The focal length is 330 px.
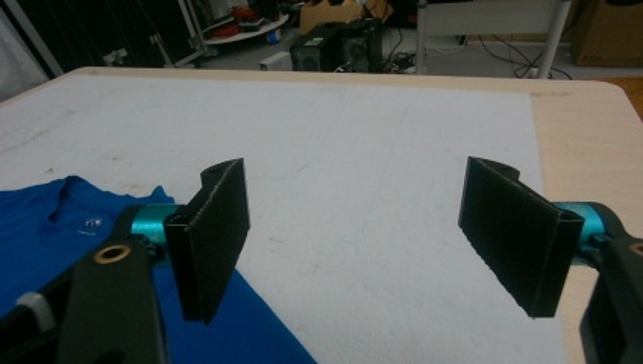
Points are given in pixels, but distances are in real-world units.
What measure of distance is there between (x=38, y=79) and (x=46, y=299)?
2.018m

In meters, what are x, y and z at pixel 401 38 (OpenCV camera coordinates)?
(0.554, -0.988, 2.273)

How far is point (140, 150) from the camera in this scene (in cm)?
38.0

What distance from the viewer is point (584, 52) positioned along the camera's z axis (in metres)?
1.757

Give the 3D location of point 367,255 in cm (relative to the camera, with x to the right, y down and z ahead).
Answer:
(3.2, 5.1, 22.6)

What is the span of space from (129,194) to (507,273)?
1.076 feet

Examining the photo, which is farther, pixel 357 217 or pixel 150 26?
pixel 150 26

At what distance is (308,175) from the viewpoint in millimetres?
302

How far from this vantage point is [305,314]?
200 millimetres

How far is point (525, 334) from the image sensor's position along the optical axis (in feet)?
0.571

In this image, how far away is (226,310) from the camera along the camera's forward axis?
206 millimetres

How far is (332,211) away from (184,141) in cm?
21.7

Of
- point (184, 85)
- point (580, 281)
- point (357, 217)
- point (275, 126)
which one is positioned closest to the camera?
point (580, 281)

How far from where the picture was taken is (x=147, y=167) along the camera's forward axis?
351 mm

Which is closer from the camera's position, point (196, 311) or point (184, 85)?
point (196, 311)

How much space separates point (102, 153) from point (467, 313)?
41.2 centimetres

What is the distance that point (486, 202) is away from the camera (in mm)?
93

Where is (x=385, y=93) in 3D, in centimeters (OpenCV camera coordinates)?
(7.9, -10.8, 40.4)

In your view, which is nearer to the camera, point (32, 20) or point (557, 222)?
point (557, 222)

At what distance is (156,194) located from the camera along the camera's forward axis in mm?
281

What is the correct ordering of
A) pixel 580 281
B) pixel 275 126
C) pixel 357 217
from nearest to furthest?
pixel 580 281
pixel 357 217
pixel 275 126

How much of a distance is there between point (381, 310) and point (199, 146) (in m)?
0.270

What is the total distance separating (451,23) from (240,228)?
1.786 meters
